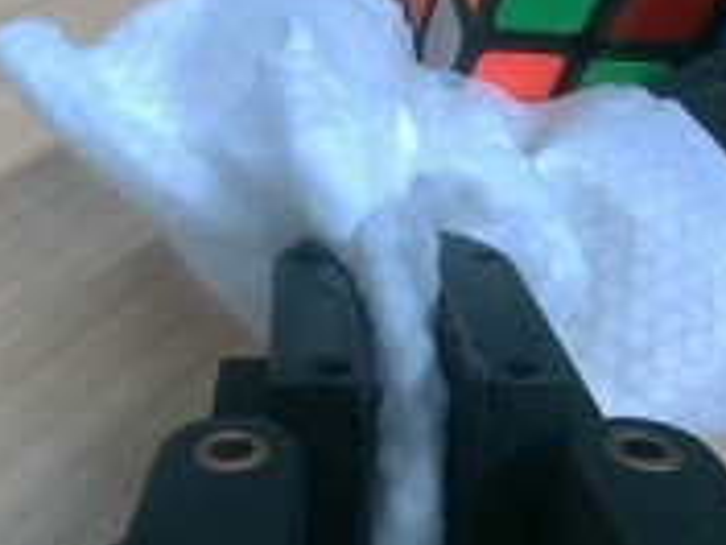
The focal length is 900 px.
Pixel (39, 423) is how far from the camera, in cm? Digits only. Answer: 12.6
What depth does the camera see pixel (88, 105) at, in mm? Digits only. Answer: 105
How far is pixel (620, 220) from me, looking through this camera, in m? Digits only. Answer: 0.122
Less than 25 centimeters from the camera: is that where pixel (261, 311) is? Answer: yes
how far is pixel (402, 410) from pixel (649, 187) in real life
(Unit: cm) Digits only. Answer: 6.1
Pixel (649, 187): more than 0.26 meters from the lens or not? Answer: no
